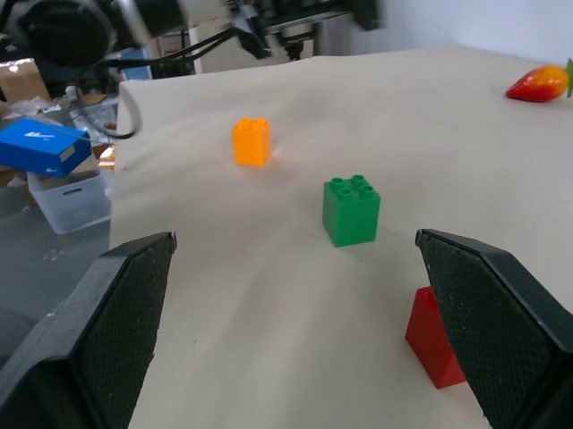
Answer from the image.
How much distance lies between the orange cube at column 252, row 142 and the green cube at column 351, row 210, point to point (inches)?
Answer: 6.0
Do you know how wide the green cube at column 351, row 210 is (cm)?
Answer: 4.2
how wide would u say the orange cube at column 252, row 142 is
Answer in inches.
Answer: 1.7
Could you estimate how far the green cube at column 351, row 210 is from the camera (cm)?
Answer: 24.3
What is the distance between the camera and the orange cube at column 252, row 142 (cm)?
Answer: 35.6
